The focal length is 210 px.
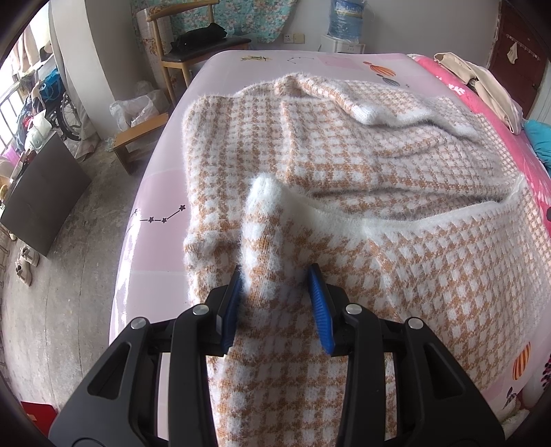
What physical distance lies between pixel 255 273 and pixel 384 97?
0.230m

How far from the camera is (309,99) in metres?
0.184

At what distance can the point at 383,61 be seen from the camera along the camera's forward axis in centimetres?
38.8

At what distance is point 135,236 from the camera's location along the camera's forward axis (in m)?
0.149

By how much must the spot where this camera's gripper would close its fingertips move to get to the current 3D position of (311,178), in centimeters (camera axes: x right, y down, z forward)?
(2.4, -6.2, 0.8)

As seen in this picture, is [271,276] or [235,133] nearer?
[271,276]

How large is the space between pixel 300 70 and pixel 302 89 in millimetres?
163

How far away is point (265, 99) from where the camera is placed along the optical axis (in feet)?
0.644

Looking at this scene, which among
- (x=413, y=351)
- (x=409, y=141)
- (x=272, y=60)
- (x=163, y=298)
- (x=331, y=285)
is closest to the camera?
(x=413, y=351)

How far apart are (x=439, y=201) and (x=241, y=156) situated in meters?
0.171

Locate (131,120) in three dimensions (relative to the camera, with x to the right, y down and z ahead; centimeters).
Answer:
(-86.8, -59.2, 93.8)

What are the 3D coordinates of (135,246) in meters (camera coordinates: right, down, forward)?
(-0.115, 0.022, 0.144)

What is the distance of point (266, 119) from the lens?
18.7 cm

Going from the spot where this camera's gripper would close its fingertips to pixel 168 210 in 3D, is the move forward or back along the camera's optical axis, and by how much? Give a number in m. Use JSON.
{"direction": "forward", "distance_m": 0.029}

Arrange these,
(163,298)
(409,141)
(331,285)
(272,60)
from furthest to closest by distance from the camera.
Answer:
(272,60) → (409,141) → (163,298) → (331,285)

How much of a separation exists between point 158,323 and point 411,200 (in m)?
0.179

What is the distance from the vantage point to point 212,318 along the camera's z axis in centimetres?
7.3

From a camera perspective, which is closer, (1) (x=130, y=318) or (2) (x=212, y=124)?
(1) (x=130, y=318)

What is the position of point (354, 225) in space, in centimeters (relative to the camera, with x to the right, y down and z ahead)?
(4.9, 0.4, 12.7)

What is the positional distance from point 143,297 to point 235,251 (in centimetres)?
8.1

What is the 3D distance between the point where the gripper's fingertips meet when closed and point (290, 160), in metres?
0.079

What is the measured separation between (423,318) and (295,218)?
0.100 m

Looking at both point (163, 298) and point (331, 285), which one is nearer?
point (331, 285)

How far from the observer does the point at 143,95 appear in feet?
3.391

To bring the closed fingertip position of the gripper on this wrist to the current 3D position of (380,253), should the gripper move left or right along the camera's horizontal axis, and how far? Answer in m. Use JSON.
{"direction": "right", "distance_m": 0.061}

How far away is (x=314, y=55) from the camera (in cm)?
39.4

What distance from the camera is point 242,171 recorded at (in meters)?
0.152
